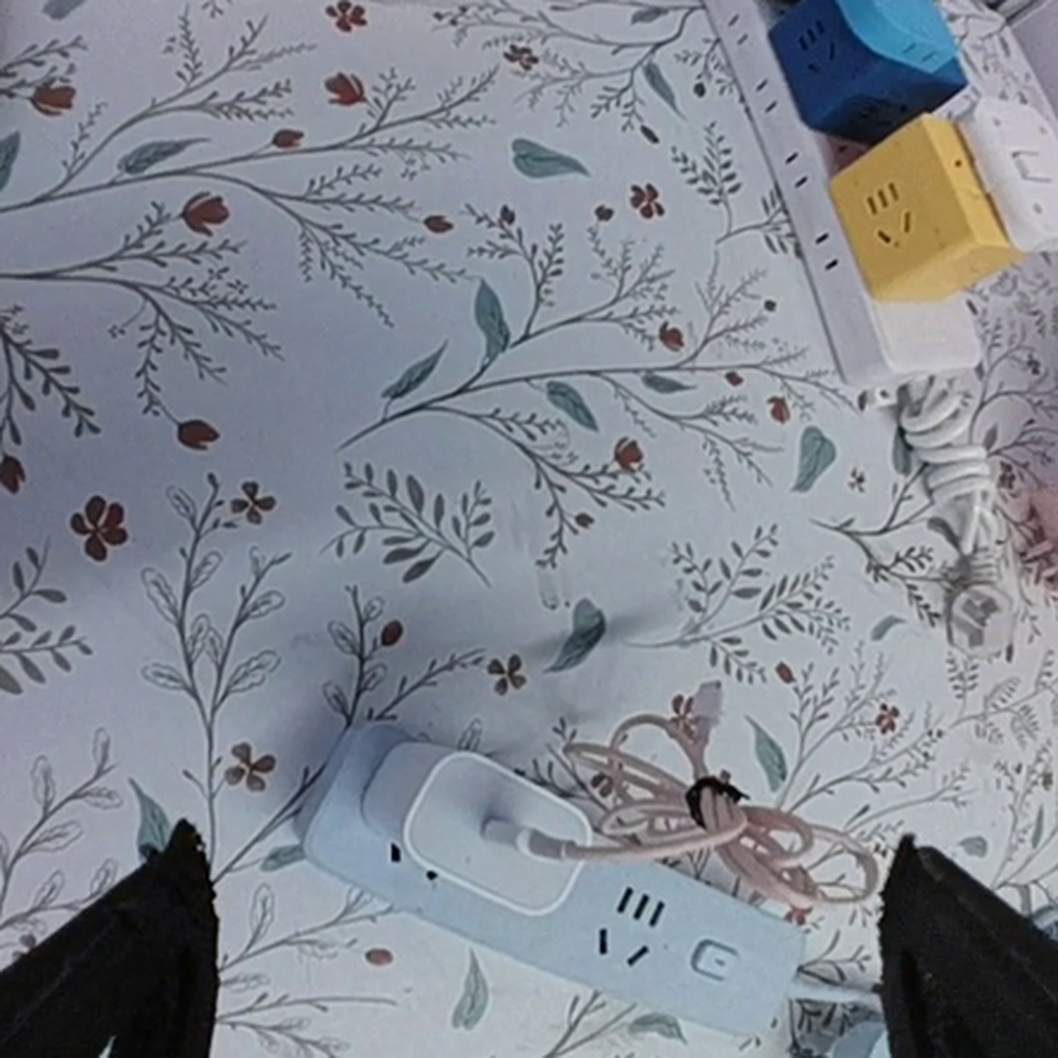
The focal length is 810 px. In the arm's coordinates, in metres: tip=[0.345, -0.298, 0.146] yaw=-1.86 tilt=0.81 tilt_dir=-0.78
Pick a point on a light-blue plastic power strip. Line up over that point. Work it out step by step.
Light-blue plastic power strip: pixel (677, 954)
Going straight down, the gripper lands at: (388, 815)
Error right in the image ~ 0.098 m
Error up in the image ~ -0.057 m
Image right, in the arm's axes = (cos(yaw), sin(yaw)) = (cos(-1.86), sin(-1.86)) = (-0.285, -0.958)
Image up, in the arm's axes = (-sin(yaw), cos(yaw)) = (0.958, -0.285)
Move = error right * image right + error up * image up = 0.098 * (-0.285, -0.958) + (-0.057) * (0.958, -0.285) = (-0.083, -0.078) m
New position = tip + move = (0.345, -0.298) + (-0.083, -0.078) = (0.262, -0.376) m
Distance to move = sqrt((-0.083)**2 + (-0.078)**2) = 0.114 m
Lined up already (within 0.02 m)? 0.114 >= 0.02, so no
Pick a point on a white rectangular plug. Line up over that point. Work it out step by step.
White rectangular plug: pixel (494, 829)
Going straight down, the gripper lands at: (388, 815)
Error right in the image ~ 0.022 m
Error up in the image ~ -0.003 m
Image right, in the arm's axes = (cos(yaw), sin(yaw)) = (cos(-1.86), sin(-1.86)) = (-0.285, -0.958)
Image up, in the arm's axes = (-sin(yaw), cos(yaw)) = (0.958, -0.285)
Move = error right * image right + error up * image up = 0.022 * (-0.285, -0.958) + (-0.003) * (0.958, -0.285) = (-0.009, -0.020) m
New position = tip + move = (0.345, -0.298) + (-0.009, -0.020) = (0.336, -0.318) m
Distance to move = sqrt((-0.009)**2 + (-0.020)**2) = 0.022 m
Lined up already (within 0.02 m)? 0.022 >= 0.02, so no
